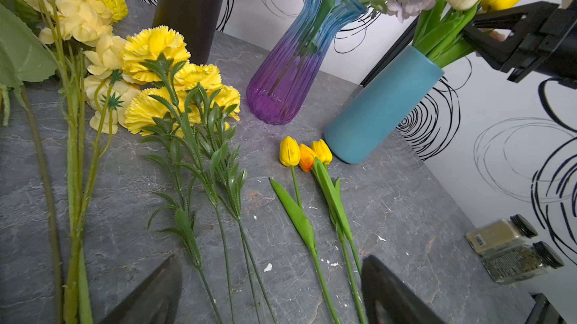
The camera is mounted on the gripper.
Query: The big leaf @ (14, 60) sits on which side of the fingers, left or right? Reply in plain English.
Result: My answer: left.
Query: On which side, left or right, of the fingers is the tulip @ (319, 148)? Reply in plain English.
Result: The tulip @ (319, 148)? right.
Query: Tell me whether the jaws would still fall short of the tulip @ (319, 148) once pushed 60 centimeters along their axis.
Result: no
Query: distance gripper fingertips→the vase @ (280, 83)? Reply in plain English.
Result: Looks like 30.4 centimeters.
